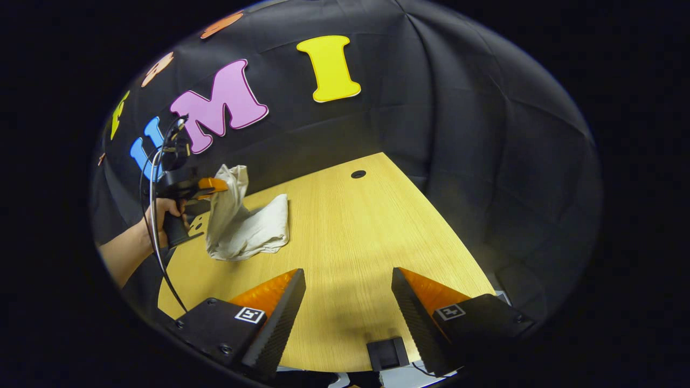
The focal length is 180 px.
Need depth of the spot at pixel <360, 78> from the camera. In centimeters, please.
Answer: 45.0 centimeters
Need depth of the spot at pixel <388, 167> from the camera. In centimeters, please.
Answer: 58.8 centimeters
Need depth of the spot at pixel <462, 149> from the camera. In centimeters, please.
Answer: 48.4 centimeters
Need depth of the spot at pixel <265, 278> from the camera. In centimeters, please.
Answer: 34.3 centimeters
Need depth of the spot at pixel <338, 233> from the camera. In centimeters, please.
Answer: 41.0 centimeters
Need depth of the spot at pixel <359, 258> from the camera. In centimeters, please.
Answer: 33.2 centimeters
